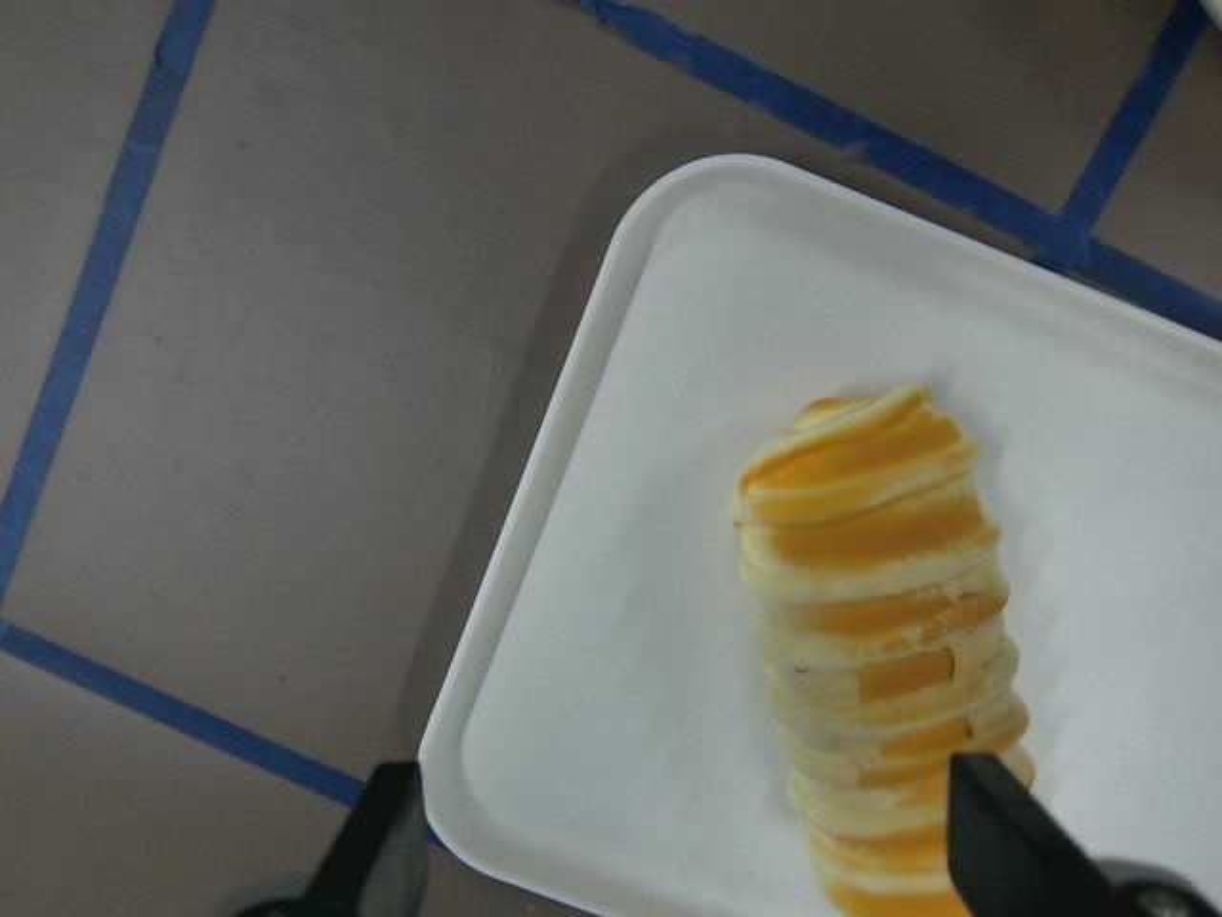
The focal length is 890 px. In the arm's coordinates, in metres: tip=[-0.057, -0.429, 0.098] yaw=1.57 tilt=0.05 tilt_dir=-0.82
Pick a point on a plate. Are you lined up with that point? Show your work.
Plate: at (604, 765)
Going straight down, the gripper lands at: (667, 606)
Offset right in the picture ≈ -0.020 m
Offset up in the picture ≈ -0.050 m
Picture right, in the arm's axes = (cos(yaw), sin(yaw)) = (cos(1.57), sin(1.57)) = (0.001, 1.000)
Picture up, in the arm's axes = (-sin(yaw), cos(yaw)) = (-1.000, 0.001)
Move = offset right × picture right + offset up × picture up = -0.020 × (0.001, 1.000) + (-0.050) × (-1.000, 0.001) = (0.050, -0.020) m
Target = tip + move = (-0.057, -0.429) + (0.050, -0.020) = (-0.007, -0.449) m
Length of the move = √(0.050² + (-0.020)²) = 0.054 m
Lined up (within 0.02 m)? 0.054 ≥ 0.02, so no
